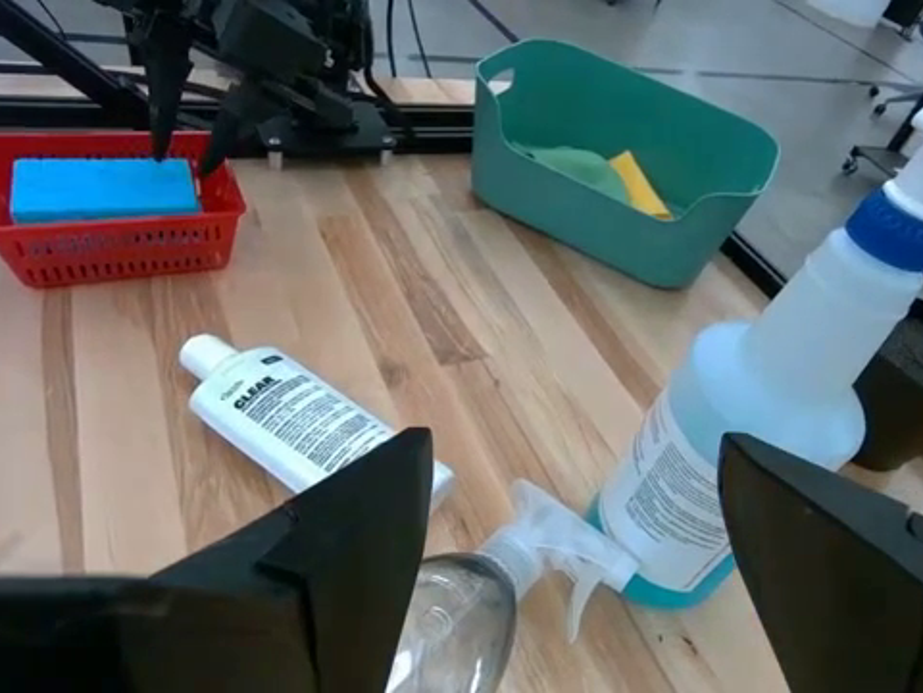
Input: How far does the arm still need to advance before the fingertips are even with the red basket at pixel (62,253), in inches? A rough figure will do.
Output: 12 in
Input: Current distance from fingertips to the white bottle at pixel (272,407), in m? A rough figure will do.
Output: 0.29 m
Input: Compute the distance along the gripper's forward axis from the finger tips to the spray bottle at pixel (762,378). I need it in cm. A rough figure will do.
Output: 15 cm
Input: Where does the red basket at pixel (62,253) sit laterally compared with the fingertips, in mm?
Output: Left 304 mm
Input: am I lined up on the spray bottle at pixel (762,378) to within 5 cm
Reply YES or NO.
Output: NO
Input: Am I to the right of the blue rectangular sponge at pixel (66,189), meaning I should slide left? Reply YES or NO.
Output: YES
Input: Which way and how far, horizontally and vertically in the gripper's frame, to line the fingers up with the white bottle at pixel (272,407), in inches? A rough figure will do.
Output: Left 6 in and down 4 in
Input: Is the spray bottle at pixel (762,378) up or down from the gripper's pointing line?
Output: Down
